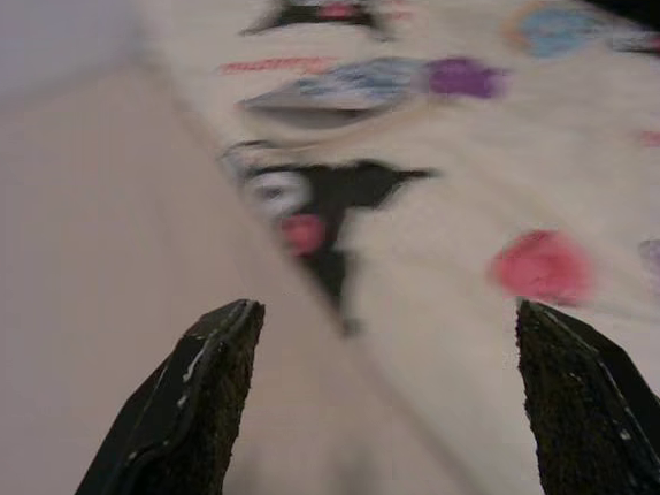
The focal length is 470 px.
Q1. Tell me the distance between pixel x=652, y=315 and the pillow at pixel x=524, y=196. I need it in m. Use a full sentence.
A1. The 3D distance between pixel x=652, y=315 and the pillow at pixel x=524, y=196 comes to 0.157m.

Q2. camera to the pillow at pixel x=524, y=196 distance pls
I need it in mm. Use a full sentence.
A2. The depth of the pillow at pixel x=524, y=196 is 483mm.

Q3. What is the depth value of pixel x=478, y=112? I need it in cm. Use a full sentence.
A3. Pixel x=478, y=112 lies at roughly 58.2cm from the camera.

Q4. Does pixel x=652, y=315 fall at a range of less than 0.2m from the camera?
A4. Nope.

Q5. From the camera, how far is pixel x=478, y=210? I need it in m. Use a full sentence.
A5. From the viewpoint of this photo, pixel x=478, y=210 is 0.468m away.

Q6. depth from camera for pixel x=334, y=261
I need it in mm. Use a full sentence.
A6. The estimated depth of pixel x=334, y=261 from the camera is 439mm.

